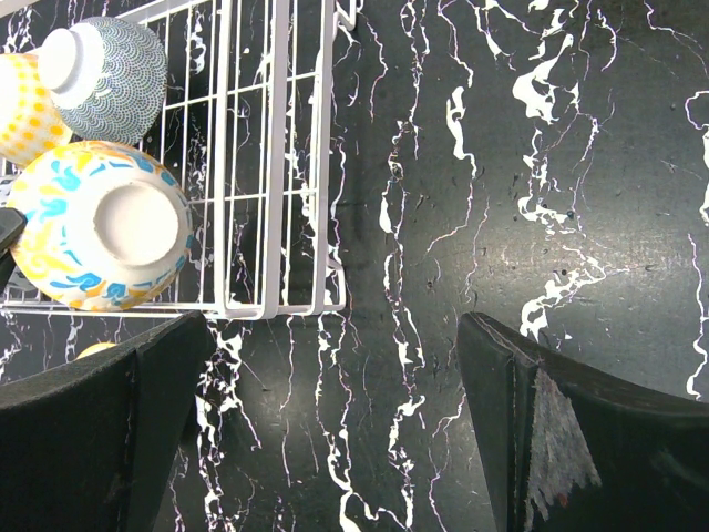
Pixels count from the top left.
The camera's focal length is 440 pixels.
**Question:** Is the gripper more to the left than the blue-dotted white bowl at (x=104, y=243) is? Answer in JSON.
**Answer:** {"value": false}

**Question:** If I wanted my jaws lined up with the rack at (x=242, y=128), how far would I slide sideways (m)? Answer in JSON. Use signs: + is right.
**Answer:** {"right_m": -0.088}

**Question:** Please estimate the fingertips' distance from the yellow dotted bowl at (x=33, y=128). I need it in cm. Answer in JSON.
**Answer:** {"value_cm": 40.7}

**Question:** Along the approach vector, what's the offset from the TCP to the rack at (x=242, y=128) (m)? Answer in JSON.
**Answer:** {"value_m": 0.264}

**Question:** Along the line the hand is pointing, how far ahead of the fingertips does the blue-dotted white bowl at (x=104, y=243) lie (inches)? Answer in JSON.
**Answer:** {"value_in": 4.0}

